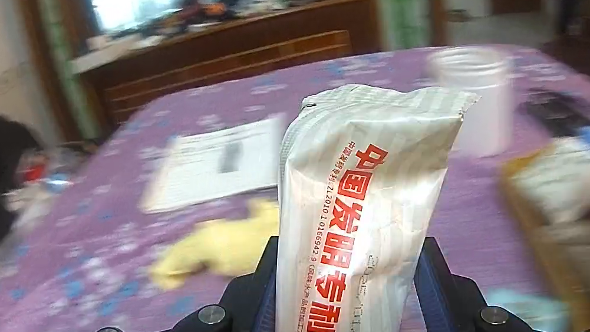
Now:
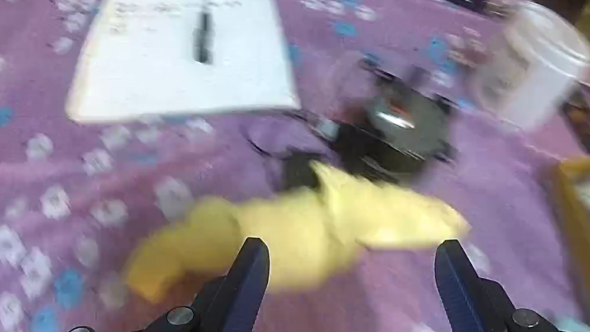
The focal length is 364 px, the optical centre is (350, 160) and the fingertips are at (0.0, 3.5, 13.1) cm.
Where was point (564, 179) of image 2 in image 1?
[508, 175]
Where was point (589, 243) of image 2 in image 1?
[528, 217]
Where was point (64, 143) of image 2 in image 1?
[140, 222]
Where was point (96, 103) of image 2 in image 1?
[163, 202]
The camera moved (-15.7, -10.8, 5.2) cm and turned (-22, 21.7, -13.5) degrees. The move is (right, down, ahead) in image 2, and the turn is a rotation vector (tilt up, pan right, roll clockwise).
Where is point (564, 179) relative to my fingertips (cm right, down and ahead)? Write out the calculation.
Match in image 1: (508, 175)
Lens distortion: too large to triangulate
Depth by eye ≈ 27.8 cm
Right of the camera ≈ 18.6 cm
Down from the camera ≈ 1.7 cm
From the fingertips = (right, down, depth) - fingertips = (18.6, 1.7, 27.8) - (0.0, 3.5, 13.1) = (18.6, -1.8, 14.7) cm
Would closing now pinch that exact spot? no
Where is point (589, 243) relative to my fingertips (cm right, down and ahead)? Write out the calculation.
Match in image 1: (528, 217)
Lens distortion: too large to triangulate
Depth by eye ≈ 23.9 cm
Right of the camera ≈ 19.0 cm
Down from the camera ≈ 6.6 cm
From the fingertips = (right, down, depth) - fingertips = (19.0, 6.6, 23.9) - (0.0, 3.5, 13.1) = (19.0, 3.1, 10.8) cm
Would closing now pinch that exact spot? no
